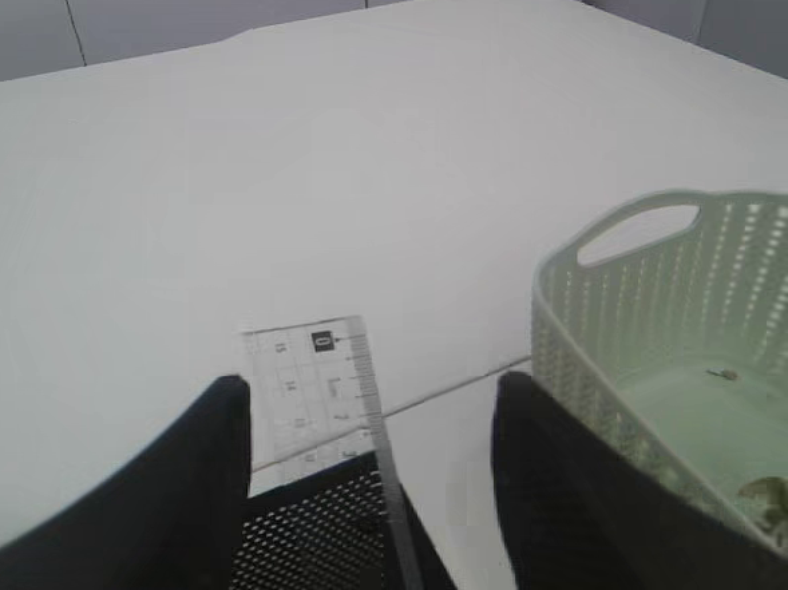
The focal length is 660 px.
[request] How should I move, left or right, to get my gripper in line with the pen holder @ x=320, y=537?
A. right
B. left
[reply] B
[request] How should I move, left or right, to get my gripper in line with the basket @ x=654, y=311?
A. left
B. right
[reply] B
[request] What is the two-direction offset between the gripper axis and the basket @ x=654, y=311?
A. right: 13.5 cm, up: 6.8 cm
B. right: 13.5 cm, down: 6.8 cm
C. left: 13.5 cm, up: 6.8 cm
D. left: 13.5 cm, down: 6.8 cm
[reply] B
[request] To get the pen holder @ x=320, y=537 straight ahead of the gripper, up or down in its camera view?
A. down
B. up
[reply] A
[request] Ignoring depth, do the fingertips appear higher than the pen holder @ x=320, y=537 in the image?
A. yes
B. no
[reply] A
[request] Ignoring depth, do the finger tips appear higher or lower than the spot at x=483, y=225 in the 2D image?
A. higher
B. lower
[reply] B
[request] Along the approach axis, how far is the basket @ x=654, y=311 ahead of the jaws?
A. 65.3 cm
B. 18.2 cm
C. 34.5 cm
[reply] B
